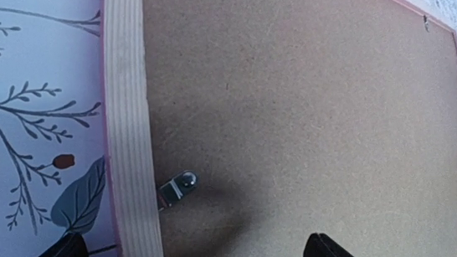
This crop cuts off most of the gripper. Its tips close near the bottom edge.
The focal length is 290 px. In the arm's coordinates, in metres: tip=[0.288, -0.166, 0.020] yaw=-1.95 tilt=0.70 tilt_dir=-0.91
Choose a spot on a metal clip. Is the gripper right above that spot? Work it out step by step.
Metal clip: pixel (170, 192)
Where the gripper would land: (180, 240)
Offset right in the image ~ -0.004 m
Offset up in the image ~ 0.021 m
Image right, in the arm's axes = (cos(yaw), sin(yaw)) = (cos(-1.95), sin(-1.95)) = (-0.370, -0.929)
Image up, in the arm's axes = (-sin(yaw), cos(yaw)) = (0.929, -0.370)
Move = offset right * image right + offset up * image up = -0.004 * (-0.370, -0.929) + 0.021 * (0.929, -0.370) = (0.021, -0.004) m
Goal = tip + move = (0.288, -0.166) + (0.021, -0.004) = (0.309, -0.170) m
Length of the move = sqrt(0.021**2 + (-0.004)**2) = 0.021 m
Lined up (within 0.02 m)? 0.021 >= 0.02, so no
